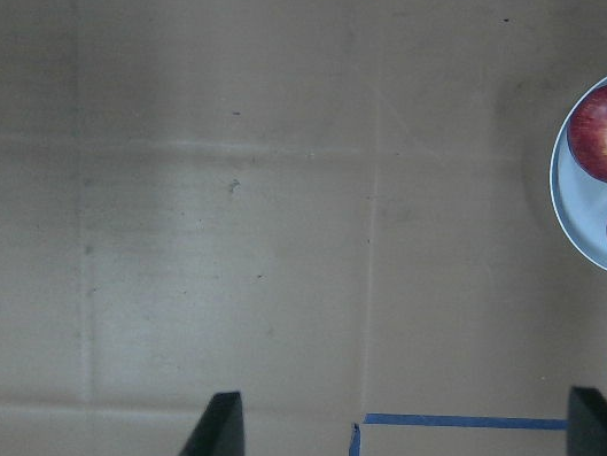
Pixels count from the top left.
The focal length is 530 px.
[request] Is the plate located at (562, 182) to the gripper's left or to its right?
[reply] right
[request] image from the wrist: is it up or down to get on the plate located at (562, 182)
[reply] up
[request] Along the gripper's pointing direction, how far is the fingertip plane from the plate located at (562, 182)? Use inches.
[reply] 11.4
